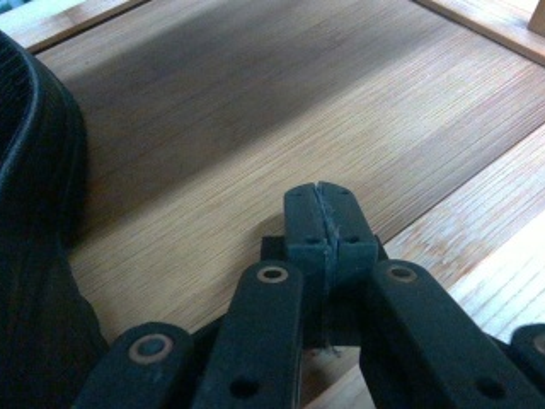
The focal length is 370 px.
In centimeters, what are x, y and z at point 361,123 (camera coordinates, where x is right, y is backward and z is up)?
(3.3, -13.5, 3.0)

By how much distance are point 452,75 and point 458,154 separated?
39mm

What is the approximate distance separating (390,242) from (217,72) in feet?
0.36

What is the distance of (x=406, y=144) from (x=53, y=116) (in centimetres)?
12.5

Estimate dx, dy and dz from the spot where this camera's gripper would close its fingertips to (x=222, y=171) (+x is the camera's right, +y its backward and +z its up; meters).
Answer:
(-0.030, -0.020, 0.019)

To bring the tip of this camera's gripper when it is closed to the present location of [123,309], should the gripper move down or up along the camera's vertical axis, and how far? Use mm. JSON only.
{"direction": "down", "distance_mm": 24}

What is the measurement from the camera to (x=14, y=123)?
11.8 centimetres

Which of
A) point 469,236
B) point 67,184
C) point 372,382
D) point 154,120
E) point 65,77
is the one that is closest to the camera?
point 372,382

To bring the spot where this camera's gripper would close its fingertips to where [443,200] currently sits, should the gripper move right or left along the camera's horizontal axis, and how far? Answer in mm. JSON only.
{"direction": "right", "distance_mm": 38}

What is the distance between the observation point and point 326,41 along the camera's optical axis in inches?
6.43

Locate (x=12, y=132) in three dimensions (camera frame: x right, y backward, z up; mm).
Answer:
(-80, -115, 22)

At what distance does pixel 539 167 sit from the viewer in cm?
10.9

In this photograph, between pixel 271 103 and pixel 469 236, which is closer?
pixel 469 236

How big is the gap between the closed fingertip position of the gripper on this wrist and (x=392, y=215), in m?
0.03

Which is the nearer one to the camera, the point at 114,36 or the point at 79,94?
the point at 79,94

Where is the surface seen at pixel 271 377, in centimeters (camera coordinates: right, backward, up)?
(0.0, -4.9, -2.3)

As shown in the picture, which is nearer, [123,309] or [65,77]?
[123,309]

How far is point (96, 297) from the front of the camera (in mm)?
115

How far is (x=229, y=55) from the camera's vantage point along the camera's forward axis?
0.553 feet

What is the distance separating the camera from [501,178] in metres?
0.11

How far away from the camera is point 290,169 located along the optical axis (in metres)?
0.13

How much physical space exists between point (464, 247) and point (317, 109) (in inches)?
2.89

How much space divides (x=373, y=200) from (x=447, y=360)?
7.2 centimetres

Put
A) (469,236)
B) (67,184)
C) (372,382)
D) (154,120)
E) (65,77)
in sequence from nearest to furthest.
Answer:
1. (372,382)
2. (469,236)
3. (67,184)
4. (154,120)
5. (65,77)

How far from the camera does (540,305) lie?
0.320ft

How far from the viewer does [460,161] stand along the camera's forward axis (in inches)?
4.72

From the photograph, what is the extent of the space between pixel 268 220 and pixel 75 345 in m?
0.06
